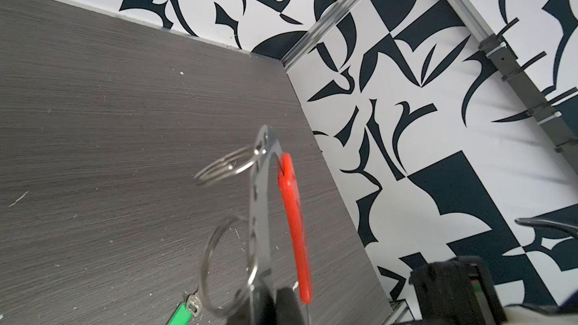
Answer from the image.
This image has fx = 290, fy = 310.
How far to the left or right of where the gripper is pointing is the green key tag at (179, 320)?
10.7 cm left
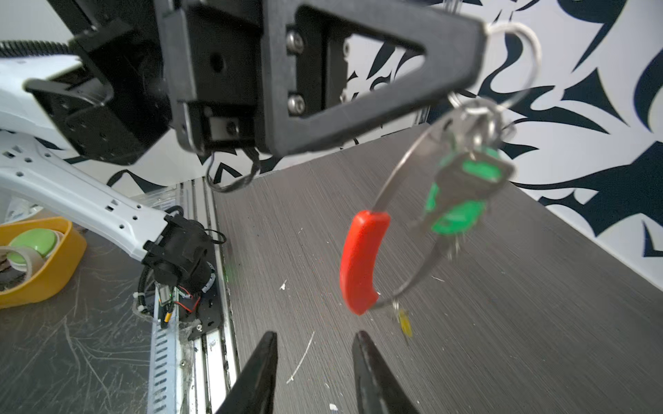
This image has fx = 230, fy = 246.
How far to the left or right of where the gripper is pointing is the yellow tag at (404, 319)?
14.9 cm right
